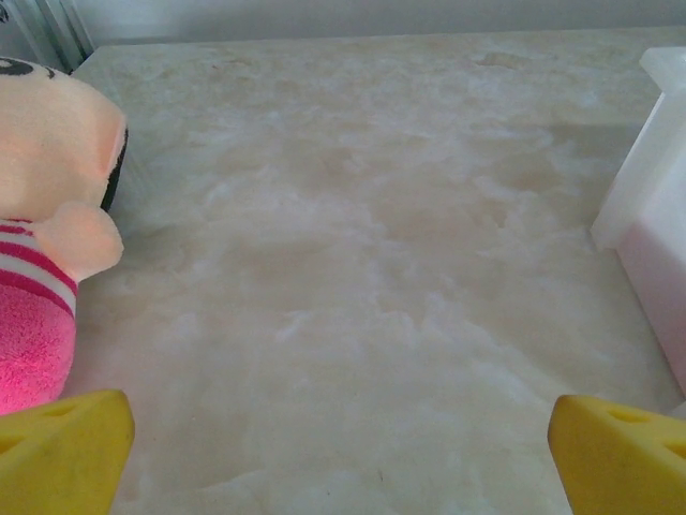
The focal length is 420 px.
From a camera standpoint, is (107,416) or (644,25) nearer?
(107,416)

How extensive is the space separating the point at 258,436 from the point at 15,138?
147 mm

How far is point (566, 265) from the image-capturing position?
0.641 feet

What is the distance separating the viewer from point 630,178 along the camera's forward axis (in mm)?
174

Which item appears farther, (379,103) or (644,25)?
(644,25)

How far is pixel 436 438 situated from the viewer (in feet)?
0.49

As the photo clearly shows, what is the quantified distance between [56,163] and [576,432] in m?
0.20

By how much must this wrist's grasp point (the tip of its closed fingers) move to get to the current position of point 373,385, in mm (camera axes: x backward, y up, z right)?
(-69, -14, 14)

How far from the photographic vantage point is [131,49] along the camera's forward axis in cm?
39.2

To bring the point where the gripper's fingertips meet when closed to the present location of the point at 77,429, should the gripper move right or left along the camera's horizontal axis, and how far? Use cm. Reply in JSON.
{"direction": "left", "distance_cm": 4.8}

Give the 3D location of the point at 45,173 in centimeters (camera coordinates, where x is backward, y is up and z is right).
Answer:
(-16.8, 3.5, -11.7)

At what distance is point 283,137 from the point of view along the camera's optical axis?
0.914 ft

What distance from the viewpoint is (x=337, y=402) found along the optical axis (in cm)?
15.9

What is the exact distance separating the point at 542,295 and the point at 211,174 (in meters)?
0.19

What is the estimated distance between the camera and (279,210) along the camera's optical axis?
232mm

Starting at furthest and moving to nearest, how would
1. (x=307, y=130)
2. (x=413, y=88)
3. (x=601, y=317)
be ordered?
1. (x=413, y=88)
2. (x=307, y=130)
3. (x=601, y=317)

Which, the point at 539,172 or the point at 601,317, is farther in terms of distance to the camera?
the point at 539,172

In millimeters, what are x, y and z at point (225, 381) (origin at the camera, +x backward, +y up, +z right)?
(-168, -48, -44)

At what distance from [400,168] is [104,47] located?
0.34 metres

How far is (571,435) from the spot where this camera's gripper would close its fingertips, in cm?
4.9

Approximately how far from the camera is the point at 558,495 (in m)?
0.14

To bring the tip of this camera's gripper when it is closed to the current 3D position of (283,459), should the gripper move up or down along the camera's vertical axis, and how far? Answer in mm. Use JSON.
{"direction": "down", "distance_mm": 35}

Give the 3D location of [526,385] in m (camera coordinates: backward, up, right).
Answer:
(-0.159, -0.047, 0.072)

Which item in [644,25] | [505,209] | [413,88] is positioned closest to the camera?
[505,209]

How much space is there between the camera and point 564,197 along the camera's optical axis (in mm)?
225

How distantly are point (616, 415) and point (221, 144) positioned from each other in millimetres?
260

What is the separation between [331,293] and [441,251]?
5.8 cm
